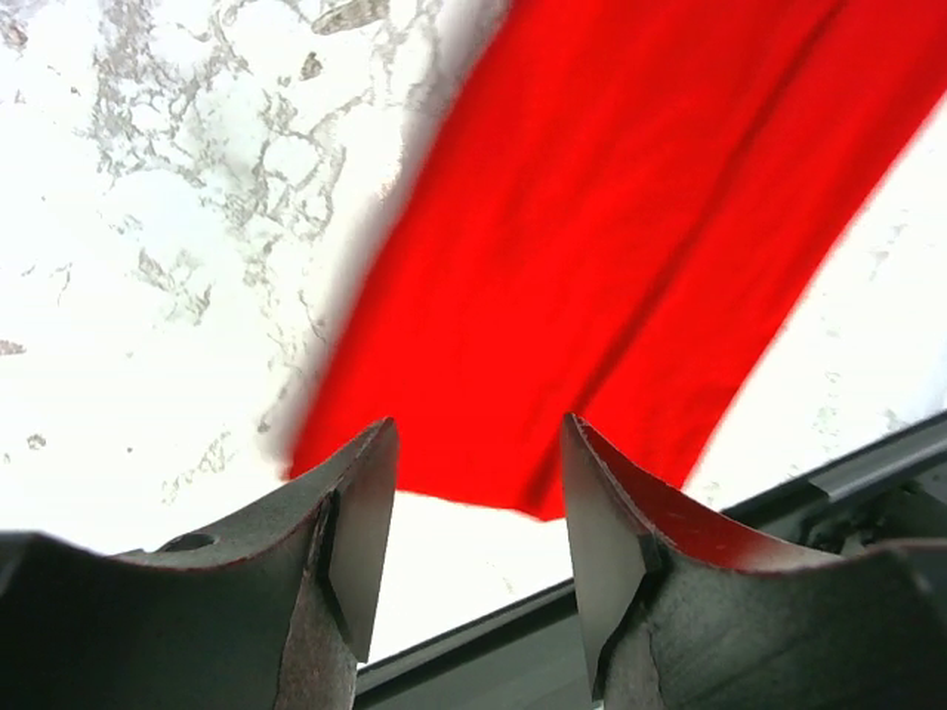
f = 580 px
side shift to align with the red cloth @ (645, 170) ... 2.7 in to the right
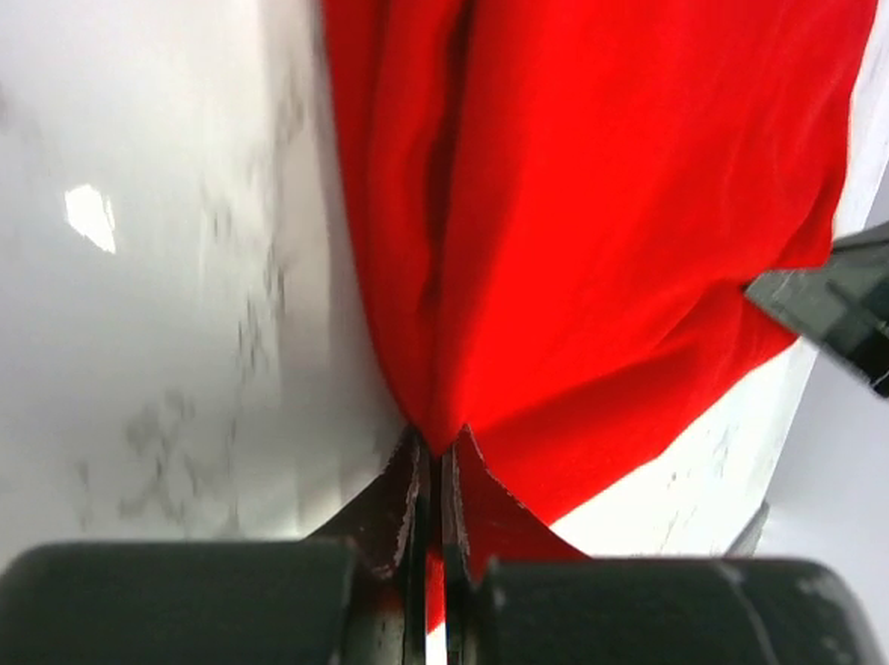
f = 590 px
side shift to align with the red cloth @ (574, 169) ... 1.4 in to the right
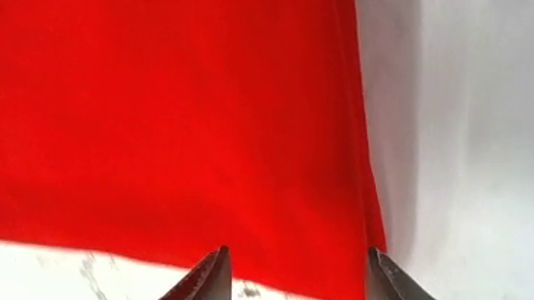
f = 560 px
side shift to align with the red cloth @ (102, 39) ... 2.6 in to the left
